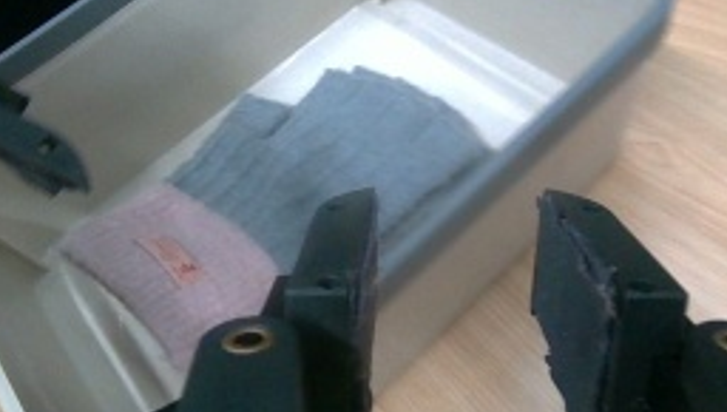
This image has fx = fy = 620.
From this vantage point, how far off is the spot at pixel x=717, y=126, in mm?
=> Roughly 262 millimeters.
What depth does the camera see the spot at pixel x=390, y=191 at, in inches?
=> Roughly 9.9 inches.
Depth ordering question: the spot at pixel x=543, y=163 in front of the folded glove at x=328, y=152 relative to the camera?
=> Yes.
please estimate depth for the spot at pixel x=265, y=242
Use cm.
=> Roughly 24.1 centimeters.
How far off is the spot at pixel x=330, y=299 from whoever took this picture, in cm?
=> Roughly 7.5 centimeters.
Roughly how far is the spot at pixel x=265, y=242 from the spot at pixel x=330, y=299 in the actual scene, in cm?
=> Roughly 17.0 centimeters.
